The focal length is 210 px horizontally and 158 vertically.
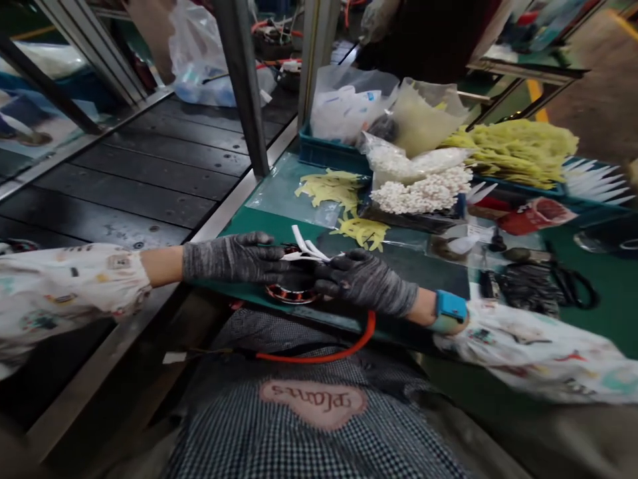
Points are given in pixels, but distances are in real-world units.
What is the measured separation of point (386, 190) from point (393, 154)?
7.5 centimetres

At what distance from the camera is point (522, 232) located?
50.3 centimetres

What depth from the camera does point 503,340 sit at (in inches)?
9.11

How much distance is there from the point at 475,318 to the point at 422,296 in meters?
0.057

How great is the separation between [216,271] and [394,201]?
306 millimetres

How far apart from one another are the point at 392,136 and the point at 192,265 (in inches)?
19.08

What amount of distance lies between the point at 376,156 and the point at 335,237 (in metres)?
0.202

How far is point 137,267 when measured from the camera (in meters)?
0.204

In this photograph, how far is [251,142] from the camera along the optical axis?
1.268 ft

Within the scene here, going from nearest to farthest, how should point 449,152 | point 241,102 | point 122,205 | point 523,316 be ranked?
point 523,316 < point 241,102 < point 449,152 < point 122,205

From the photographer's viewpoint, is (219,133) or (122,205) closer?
(122,205)

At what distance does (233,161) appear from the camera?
505 millimetres

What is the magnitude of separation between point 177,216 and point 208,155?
24.2cm

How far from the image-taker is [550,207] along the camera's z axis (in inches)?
19.27

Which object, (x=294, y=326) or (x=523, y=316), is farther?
(x=294, y=326)

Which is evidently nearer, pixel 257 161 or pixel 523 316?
pixel 523 316

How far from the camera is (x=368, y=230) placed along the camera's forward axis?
454 mm

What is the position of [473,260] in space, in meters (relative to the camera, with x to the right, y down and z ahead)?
(0.315, 0.059, 0.461)

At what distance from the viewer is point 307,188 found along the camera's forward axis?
0.488 metres

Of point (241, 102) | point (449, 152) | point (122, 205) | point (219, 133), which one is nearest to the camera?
point (241, 102)

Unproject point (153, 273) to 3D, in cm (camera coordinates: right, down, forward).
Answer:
(-18.1, 4.9, 21.1)

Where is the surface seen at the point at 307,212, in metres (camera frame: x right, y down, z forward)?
(-0.027, -0.077, 0.453)

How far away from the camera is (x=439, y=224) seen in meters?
0.464
